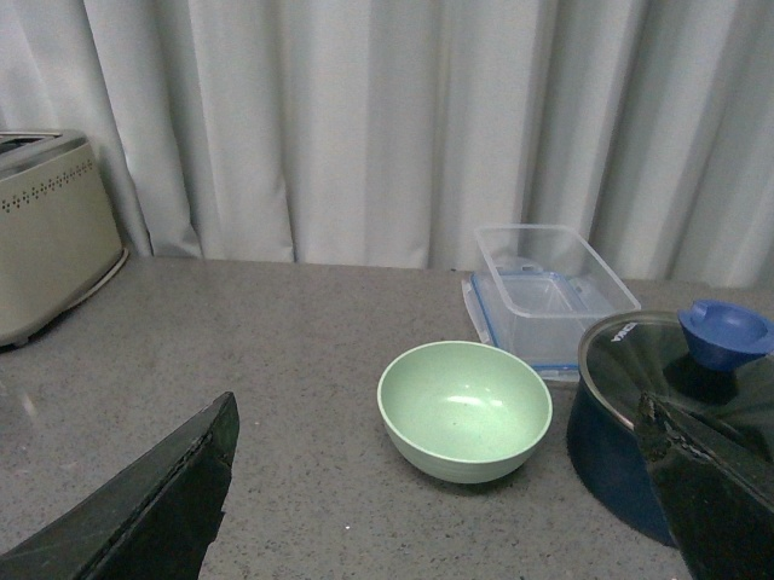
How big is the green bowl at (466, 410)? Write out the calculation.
Real size ≈ 13.1 cm
Edges: (380, 412), (552, 412)
Size in pixels = 552 - 380 = 172 px
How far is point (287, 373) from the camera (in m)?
0.491
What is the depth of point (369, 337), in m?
0.546
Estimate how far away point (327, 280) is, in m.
0.664
